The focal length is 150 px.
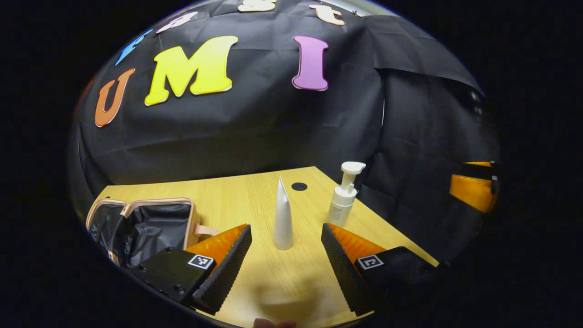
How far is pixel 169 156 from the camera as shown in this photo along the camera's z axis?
0.374m

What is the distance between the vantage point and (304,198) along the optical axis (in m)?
0.406

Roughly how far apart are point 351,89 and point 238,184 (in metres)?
0.632

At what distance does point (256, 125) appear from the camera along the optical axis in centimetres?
45.6

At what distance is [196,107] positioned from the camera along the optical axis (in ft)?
1.151

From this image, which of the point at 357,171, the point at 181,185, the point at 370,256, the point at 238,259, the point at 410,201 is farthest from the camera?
the point at 410,201

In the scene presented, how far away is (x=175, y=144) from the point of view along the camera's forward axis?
369 mm

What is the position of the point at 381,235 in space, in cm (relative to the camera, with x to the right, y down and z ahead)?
(21.0, 18.5, 24.8)

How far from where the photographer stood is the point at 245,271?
0.595 feet

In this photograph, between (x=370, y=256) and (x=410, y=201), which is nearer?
(x=370, y=256)

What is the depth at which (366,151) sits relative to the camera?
67.7cm

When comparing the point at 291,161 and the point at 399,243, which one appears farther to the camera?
the point at 291,161

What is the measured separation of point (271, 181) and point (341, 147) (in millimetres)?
356

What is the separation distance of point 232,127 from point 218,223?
1.085 ft

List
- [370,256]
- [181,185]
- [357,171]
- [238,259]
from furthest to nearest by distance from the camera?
1. [181,185]
2. [357,171]
3. [238,259]
4. [370,256]

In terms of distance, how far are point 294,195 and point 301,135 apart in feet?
0.825

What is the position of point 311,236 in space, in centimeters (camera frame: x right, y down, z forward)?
(4.4, 17.5, 27.8)

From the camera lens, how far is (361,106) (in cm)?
56.0

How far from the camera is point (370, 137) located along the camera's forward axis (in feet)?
2.121

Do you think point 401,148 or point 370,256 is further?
point 401,148

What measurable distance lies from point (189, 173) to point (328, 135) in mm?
567

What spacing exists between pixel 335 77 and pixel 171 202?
712 millimetres

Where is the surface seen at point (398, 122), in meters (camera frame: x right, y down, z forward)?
(0.515, -0.233, 0.524)
